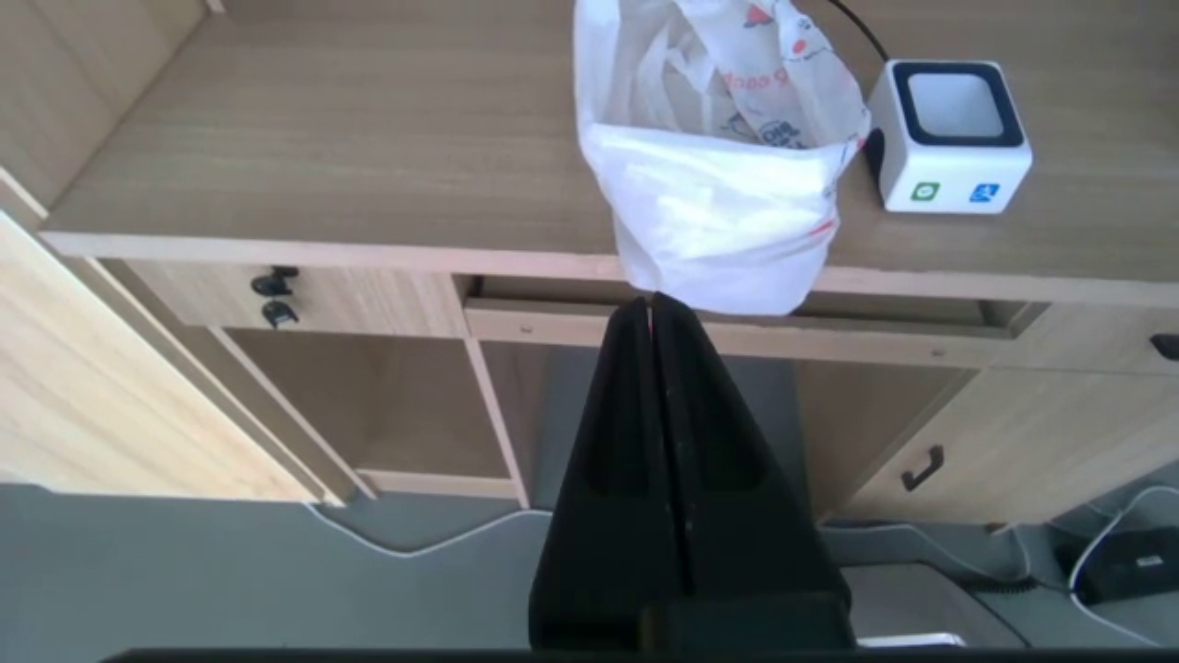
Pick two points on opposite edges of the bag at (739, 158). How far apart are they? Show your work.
Actual size ~ 17.3 cm
Endpoints: (584, 158), (852, 158)
Size in the image = 852 - 584 = 268 px
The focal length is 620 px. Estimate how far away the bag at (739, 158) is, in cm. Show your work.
Depth = focal length * actual size / size in the image = 620 * 17.3 / 268 = 40.0 cm
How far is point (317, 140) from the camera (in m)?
0.541
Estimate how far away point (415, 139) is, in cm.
54.2
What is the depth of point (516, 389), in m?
0.863
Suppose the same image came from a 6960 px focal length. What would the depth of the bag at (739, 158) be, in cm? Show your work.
Depth = focal length * actual size / size in the image = 6960 * 17.3 / 268 = 449.3 cm
